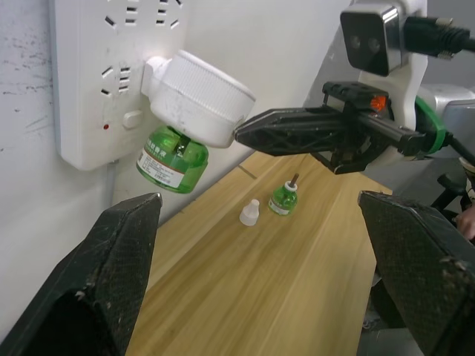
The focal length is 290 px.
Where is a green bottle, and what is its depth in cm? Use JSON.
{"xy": [172, 161], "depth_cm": 19.0}
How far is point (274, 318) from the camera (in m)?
0.346
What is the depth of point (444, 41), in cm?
15.0
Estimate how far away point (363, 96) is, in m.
0.189
